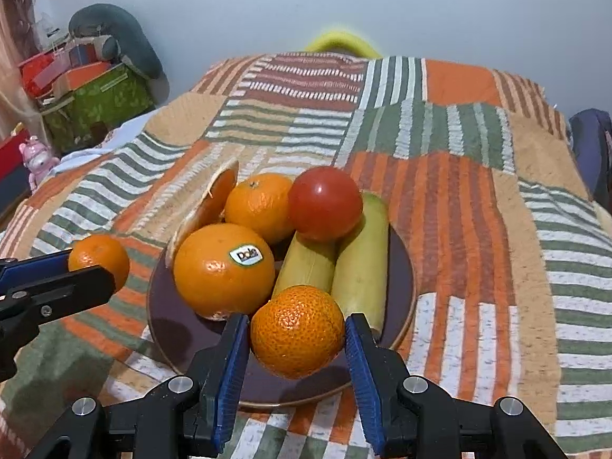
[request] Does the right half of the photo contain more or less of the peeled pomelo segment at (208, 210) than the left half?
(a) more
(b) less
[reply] b
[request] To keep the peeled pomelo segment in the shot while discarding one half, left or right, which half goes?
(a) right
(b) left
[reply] a
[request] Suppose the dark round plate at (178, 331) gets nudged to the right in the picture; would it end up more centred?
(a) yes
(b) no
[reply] a
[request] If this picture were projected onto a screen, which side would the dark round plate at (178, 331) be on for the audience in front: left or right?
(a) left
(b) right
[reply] a
